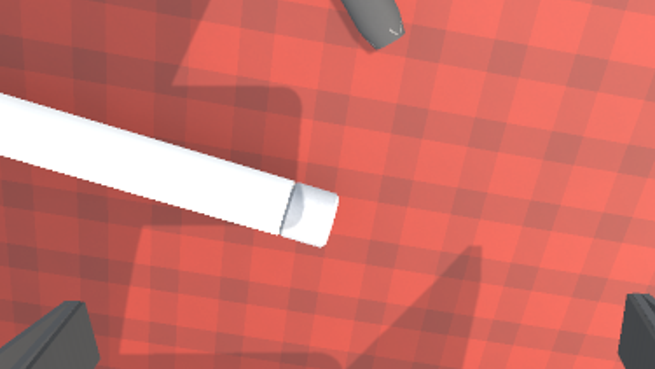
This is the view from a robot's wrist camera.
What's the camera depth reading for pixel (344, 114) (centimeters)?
Roughly 16.4 centimeters.

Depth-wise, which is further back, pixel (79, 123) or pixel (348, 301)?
Pixel (348, 301).

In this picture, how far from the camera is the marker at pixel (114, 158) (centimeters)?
Roughly 16.0 centimeters.

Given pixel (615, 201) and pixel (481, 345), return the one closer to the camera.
Pixel (615, 201).

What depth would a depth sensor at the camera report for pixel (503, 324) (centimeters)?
Roughly 19.0 centimeters.

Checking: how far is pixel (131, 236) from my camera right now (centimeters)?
Roughly 18.9 centimeters.

